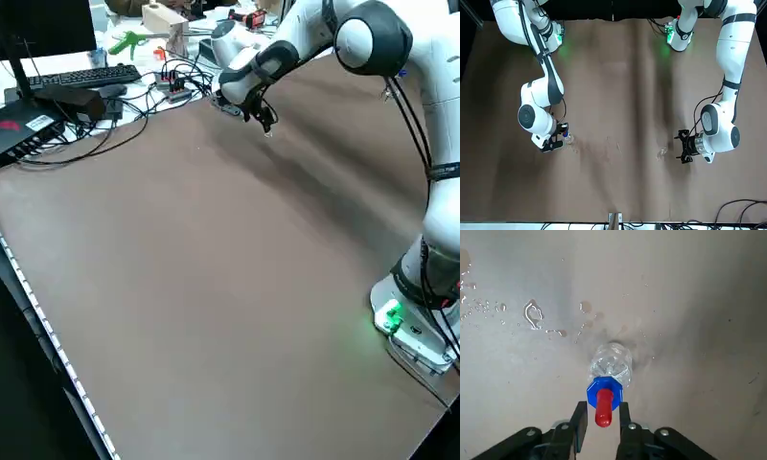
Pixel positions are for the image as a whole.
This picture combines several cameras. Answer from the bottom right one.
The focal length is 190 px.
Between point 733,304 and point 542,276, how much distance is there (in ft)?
0.875

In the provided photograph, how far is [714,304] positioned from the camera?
251 mm

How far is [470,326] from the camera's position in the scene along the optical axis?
291 mm

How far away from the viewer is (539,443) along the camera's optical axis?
10.2 cm

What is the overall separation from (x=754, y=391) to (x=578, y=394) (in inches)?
10.75

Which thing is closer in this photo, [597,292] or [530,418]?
[597,292]

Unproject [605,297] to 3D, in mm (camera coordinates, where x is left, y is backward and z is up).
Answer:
(13, -262, 68)

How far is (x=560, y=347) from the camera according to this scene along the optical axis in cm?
28.7

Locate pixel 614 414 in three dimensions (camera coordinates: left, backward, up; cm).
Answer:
(-0.1, -31.1, -11.6)

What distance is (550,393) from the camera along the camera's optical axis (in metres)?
0.311

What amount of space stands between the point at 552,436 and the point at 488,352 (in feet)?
0.876

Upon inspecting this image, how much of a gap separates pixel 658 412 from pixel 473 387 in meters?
0.319

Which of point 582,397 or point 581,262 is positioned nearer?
point 581,262

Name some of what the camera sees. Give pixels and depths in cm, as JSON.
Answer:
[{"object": "dropper bottle", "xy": [609, 367], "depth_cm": 22.3}]

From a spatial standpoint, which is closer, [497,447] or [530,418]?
[497,447]

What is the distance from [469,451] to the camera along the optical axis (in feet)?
1.180

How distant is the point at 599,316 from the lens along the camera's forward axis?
0.270 meters

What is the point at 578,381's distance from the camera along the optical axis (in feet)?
0.984
